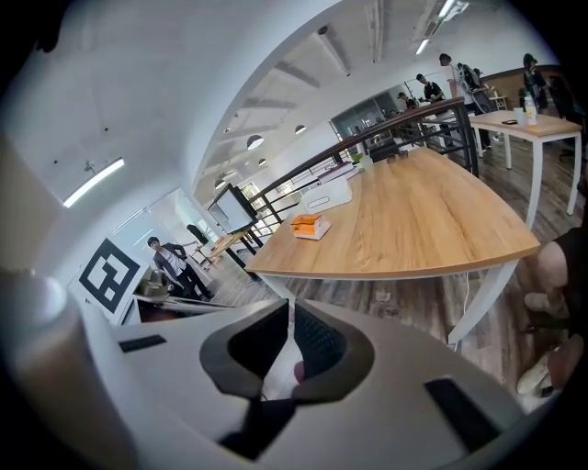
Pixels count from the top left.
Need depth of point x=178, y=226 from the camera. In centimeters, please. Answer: 322 centimeters
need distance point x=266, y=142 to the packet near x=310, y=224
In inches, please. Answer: 247 inches
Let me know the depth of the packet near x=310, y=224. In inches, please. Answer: 21 inches
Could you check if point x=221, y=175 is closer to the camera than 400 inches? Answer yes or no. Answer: yes
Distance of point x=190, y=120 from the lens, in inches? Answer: 61 inches
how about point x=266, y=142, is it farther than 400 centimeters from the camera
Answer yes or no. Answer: yes
